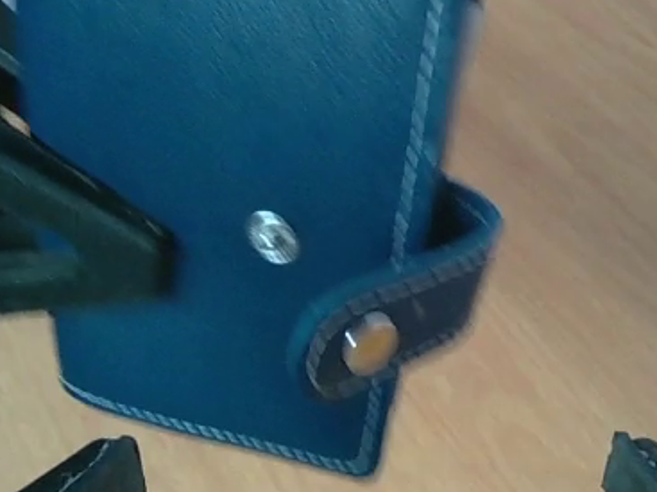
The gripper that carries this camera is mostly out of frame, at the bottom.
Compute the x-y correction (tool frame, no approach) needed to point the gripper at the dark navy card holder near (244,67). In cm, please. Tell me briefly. Just 2.1 centimetres left and 4.6 centimetres up.
